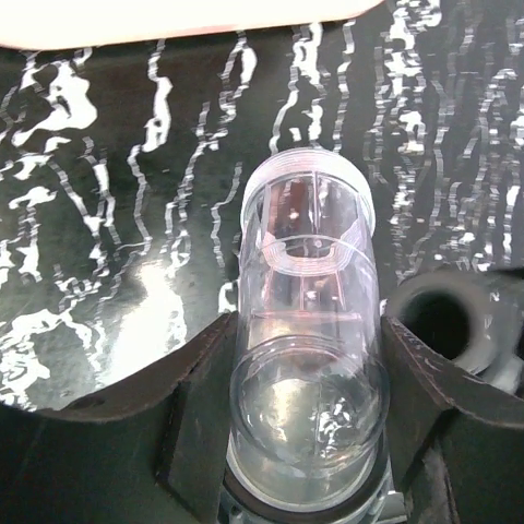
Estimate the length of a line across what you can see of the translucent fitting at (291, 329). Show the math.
True size: about 4.0 cm
Endpoints: (239, 328), (376, 332)
Size in pixels = sqrt((376 - 239)^2 + (332 - 328)^2) = 137 px
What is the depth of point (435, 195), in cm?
45.4
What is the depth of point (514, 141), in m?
0.528
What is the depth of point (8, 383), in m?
0.256
